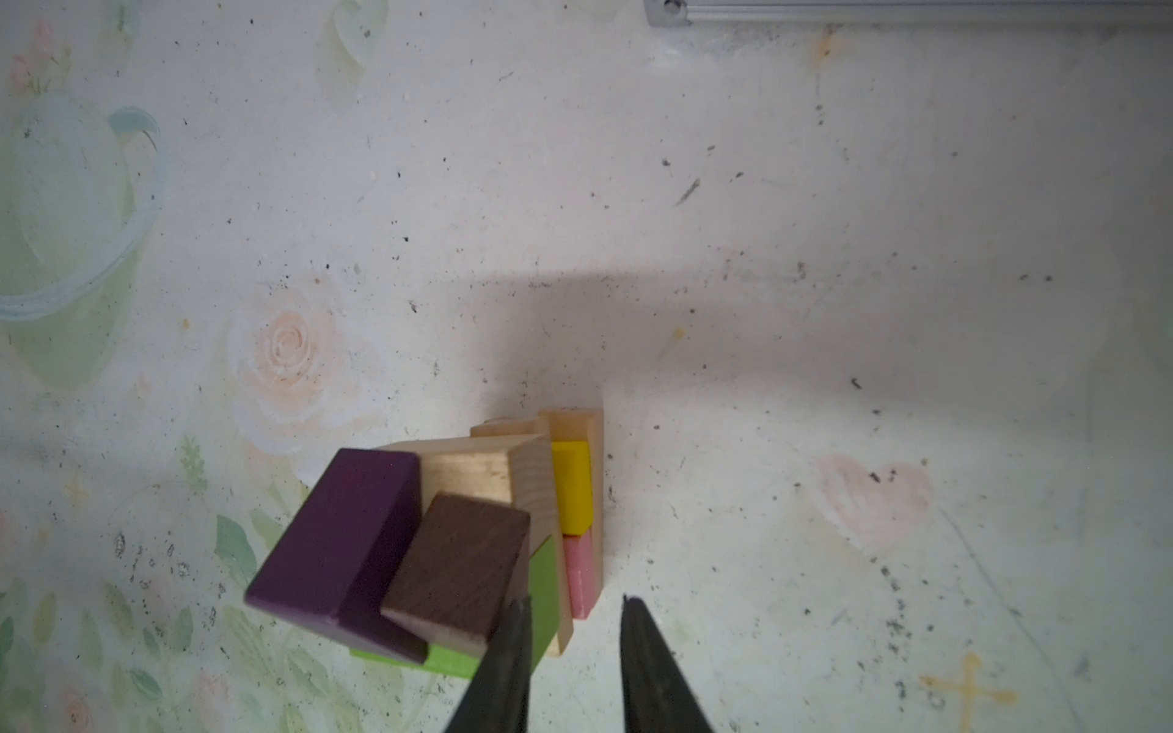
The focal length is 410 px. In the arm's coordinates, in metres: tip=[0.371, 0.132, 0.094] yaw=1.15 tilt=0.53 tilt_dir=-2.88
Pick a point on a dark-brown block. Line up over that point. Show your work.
Dark-brown block: pixel (462, 573)
Spot straight below the gripper: (639, 505)
Gap right in the picture ≈ -0.026 m
Gap up in the picture ≈ 0.009 m (as if seen from straight overhead; perspective puts the point's pixel below the landing spot)
Picture right, in the arm's axes = (cos(yaw), sin(yaw)) = (cos(1.15), sin(1.15)) = (0.408, 0.913)
Picture up, in the arm's axes = (-sin(yaw), cos(yaw)) = (-0.913, 0.408)
Move = gap right × picture right + gap up × picture up = -0.026 × (0.408, 0.913) + 0.009 × (-0.913, 0.408) = (-0.019, -0.020) m
Goal = tip + move = (0.371, 0.132) + (-0.019, -0.020) = (0.352, 0.112) m
Length of the move = √((-0.019)² + (-0.020)²) = 0.028 m
Lined up before the move (within 0.02 m)? 0.028 ≥ 0.02, so no
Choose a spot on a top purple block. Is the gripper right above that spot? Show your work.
Top purple block: pixel (319, 584)
Spot straight below the gripper: (639, 505)
Gap right in the picture ≈ -0.056 m
Gap up in the picture ≈ 0.008 m (as if seen from straight overhead; perspective puts the point's pixel below the landing spot)
Picture right, in the arm's axes = (cos(yaw), sin(yaw)) = (cos(1.15), sin(1.15)) = (0.408, 0.913)
Picture up, in the arm's axes = (-sin(yaw), cos(yaw)) = (-0.913, 0.408)
Move = gap right × picture right + gap up × picture up = -0.056 × (0.408, 0.913) + 0.008 × (-0.913, 0.408) = (-0.030, -0.048) m
Goal = tip + move = (0.371, 0.132) + (-0.030, -0.048) = (0.341, 0.084) m
Length of the move = √((-0.030)² + (-0.048)²) = 0.057 m
Lined up (within 0.02 m)? 0.057 ≥ 0.02, so no
